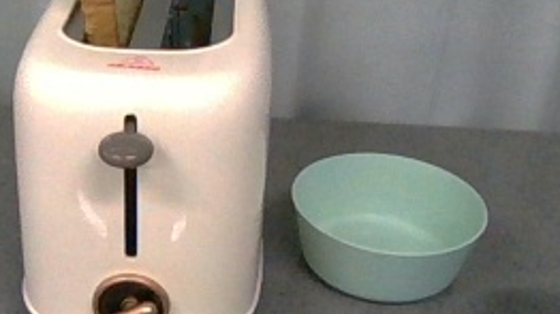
The real-world distance between the toaster located at 142,135 and the mint-green bowl located at 390,225 is approximately 0.263 m.
Width-wise, the mint-green bowl comes in at 0.114 m.
Looking through the camera, the mint-green bowl is about 0.585 m away.
